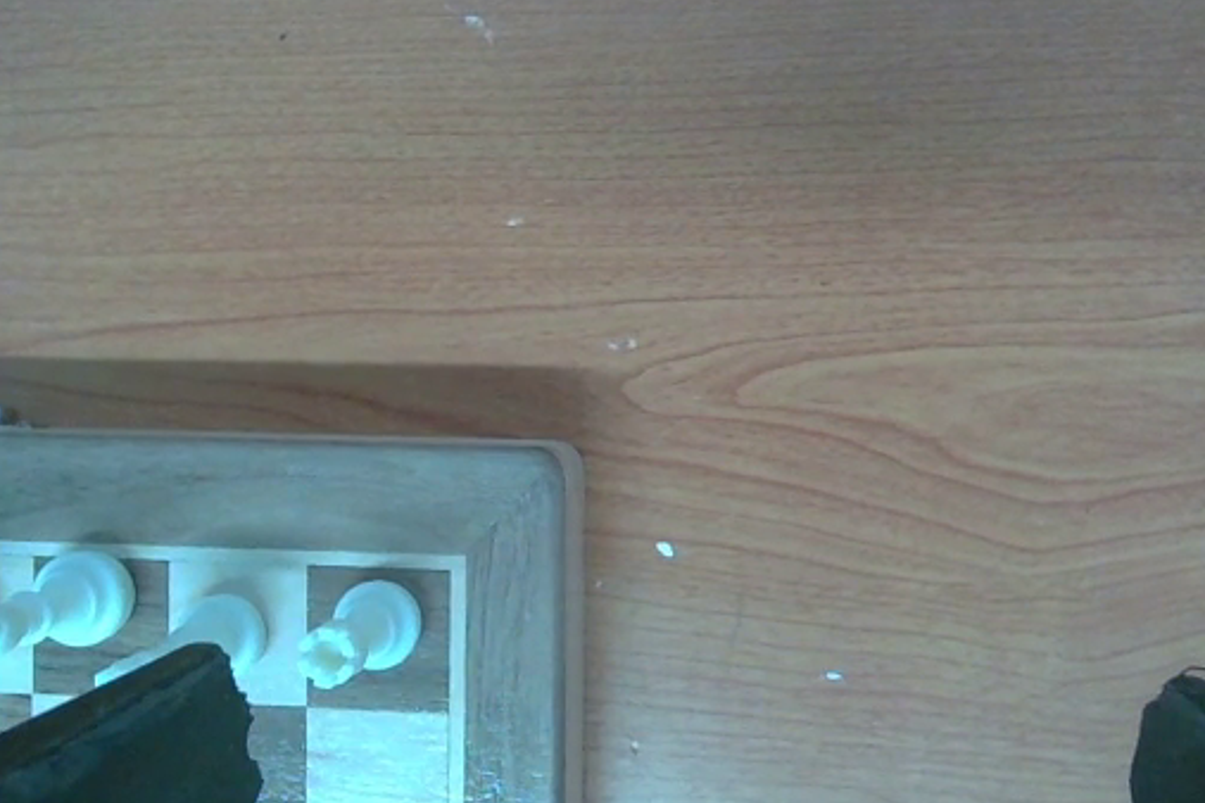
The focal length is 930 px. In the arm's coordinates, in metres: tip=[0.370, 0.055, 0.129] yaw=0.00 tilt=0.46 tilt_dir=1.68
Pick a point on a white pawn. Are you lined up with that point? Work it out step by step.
White pawn: pixel (371, 633)
Where the gripper would land: (730, 541)
Gap right in the image ≈ -0.068 m
Gap up in the image ≈ -0.013 m
Image right, in the arm's axes = (cos(yaw), sin(yaw)) = (cos(0.00), sin(0.00)) = (1.000, 0.000)
Image up, in the arm's axes = (-sin(yaw), cos(yaw)) = (0.000, 1.000)
Move = gap right * image right + gap up * image up = -0.068 * (1.000, 0.000) + (-0.013) * (0.000, 1.000) = (-0.068, -0.013) m
New position = tip + move = (0.370, 0.055) + (-0.068, -0.013) = (0.302, 0.042) m
Distance to move = sqrt((-0.068)^2 + (-0.013)^2) = 0.069 m
Lined up (within 0.02 m)? 0.069 >= 0.02, so no
